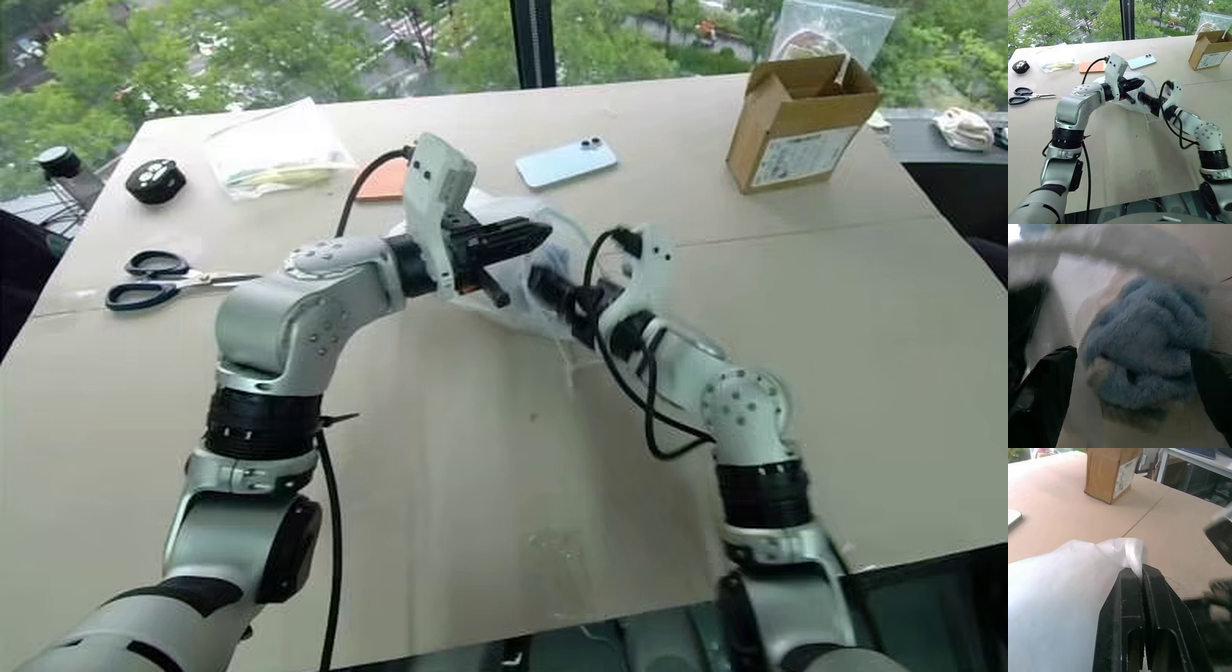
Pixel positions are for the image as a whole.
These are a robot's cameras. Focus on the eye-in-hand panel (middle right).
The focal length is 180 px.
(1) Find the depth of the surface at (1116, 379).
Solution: 3.8 in.
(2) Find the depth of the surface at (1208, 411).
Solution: 3.2 in.
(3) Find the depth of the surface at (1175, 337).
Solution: 3.7 in.
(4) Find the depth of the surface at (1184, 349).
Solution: 3.8 in.
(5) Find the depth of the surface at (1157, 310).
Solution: 3.9 in.
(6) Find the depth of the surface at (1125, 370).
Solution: 3.8 in.
